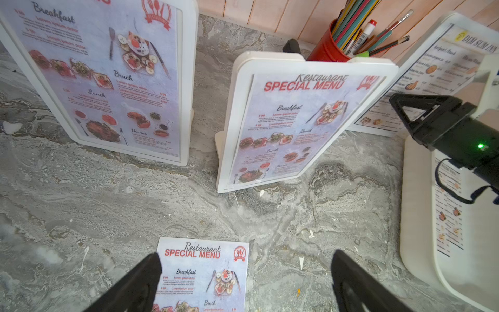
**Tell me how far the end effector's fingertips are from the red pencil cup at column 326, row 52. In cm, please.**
approx. 36.3 centimetres

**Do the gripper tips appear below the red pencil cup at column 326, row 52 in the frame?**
yes

